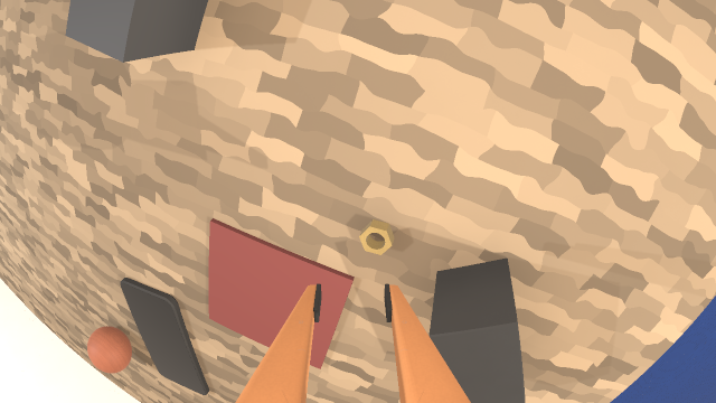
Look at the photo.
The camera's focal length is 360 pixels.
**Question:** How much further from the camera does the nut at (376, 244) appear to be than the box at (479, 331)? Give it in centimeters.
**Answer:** 5.2

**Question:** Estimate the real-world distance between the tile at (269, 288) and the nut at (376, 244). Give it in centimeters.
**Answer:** 8.7

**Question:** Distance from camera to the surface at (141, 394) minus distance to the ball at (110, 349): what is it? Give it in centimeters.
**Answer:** 12.6

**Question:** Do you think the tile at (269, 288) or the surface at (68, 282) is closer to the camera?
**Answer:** tile at (269, 288)

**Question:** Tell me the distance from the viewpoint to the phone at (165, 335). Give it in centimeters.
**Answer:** 30.3

